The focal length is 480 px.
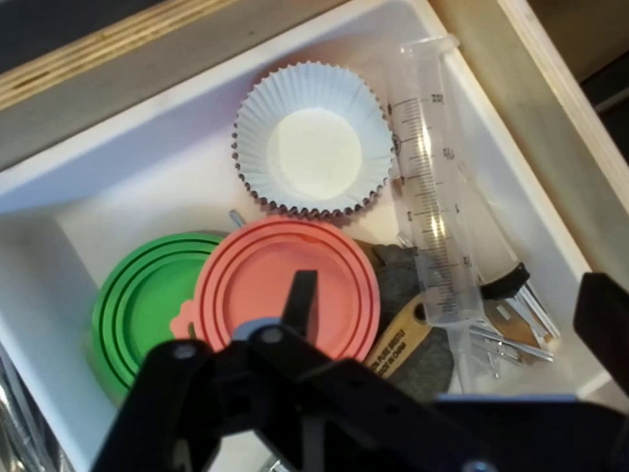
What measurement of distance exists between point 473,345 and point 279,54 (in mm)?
182

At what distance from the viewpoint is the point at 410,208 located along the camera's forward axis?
0.23 meters

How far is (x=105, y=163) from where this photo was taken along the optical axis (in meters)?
0.24

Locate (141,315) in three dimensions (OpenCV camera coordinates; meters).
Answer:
(-0.087, 0.040, 0.251)

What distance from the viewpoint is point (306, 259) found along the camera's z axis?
247 millimetres

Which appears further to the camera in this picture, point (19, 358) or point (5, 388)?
point (5, 388)

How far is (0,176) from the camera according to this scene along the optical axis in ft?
0.71

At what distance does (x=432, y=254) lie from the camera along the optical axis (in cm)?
22.4

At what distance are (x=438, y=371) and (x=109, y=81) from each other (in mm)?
207

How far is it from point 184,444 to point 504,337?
216 mm

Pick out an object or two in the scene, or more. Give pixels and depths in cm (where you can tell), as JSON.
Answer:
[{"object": "clear graduated tube", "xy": [436, 195]}, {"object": "pink lid", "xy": [287, 282]}, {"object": "wooden-handled brush", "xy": [400, 337], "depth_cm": 24.4}]

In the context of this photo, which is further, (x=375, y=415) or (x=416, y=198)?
(x=416, y=198)

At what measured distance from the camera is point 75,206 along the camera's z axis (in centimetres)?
25.4

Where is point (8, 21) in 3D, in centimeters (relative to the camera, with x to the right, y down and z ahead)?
(-9.7, -6.8, 16.3)

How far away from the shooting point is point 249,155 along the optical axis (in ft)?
0.76

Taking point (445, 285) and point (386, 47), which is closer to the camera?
point (445, 285)

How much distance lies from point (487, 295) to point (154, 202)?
182 millimetres

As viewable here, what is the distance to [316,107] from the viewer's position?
0.833 ft
